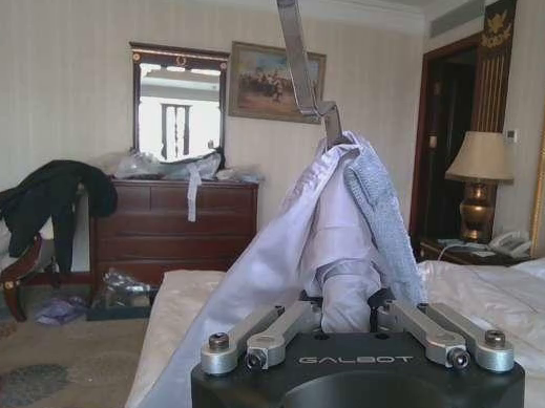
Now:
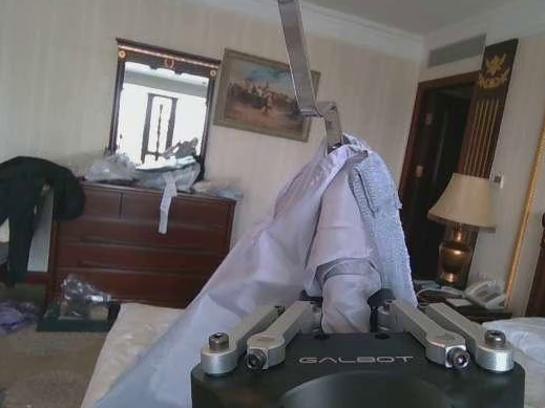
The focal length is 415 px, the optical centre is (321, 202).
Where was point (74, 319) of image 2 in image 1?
[119, 307]
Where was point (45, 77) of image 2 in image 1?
[68, 86]
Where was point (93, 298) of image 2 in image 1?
[134, 289]
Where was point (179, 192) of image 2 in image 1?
[203, 181]
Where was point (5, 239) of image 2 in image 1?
[50, 236]
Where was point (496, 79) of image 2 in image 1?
[499, 36]
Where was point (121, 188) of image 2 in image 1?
[149, 182]
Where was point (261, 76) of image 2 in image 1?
[270, 64]
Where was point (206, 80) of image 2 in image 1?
[217, 73]
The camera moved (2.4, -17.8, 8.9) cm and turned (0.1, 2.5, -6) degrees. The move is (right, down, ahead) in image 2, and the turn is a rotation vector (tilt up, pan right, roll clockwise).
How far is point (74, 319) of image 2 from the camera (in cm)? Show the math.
In image 1: (119, 307)
Lens distortion: small
With the camera's turn undone = (119, 307) rotated by (-0.1, -2.5, 6) degrees = (86, 287)
Parallax in y = 287 - 319 = -32 px
Pixels from centre = 287 - 202 = 85 px
Depth = (focal length · move down - pixels from centre · move ahead) / parallax = (415 · (-17.8) - 85 · 8.9) / (-32) = (-7387 - 756.5) / (-32) = -8143.5 / (-32) = 254.5 cm
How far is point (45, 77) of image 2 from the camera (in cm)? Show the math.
In image 1: (68, 86)
Lens distortion: small
With the camera's turn undone = (68, 86) rotated by (-0.1, -2.5, 6) degrees = (57, 56)
Parallax in y = 56 - 77 = -21 px
Pixels from centre = 56 - 202 = -146 px
Depth = (focal length · move down - pixels from centre · move ahead) / parallax = (415 · (-17.8) - (-146) · 8.9) / (-21) = (-7387 - (-1299.4)) / (-21) = -6087.6 / (-21) = 289.9 cm
